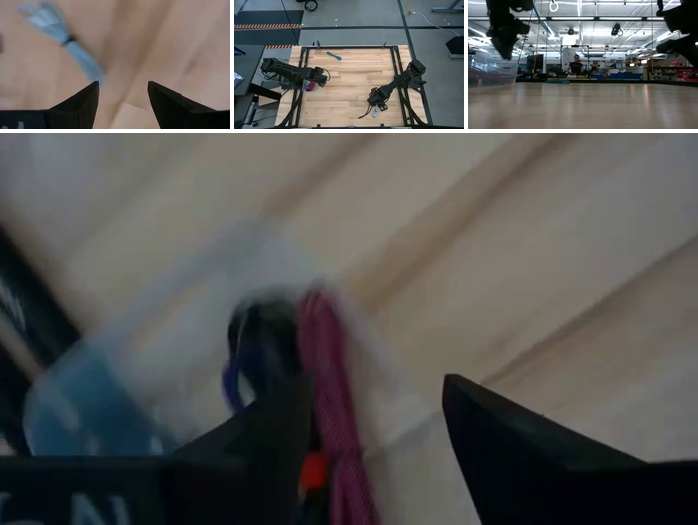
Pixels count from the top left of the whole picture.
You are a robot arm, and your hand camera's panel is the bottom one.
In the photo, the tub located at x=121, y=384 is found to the left of the gripper.
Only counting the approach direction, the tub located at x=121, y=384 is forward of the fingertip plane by 10.1 centimetres.
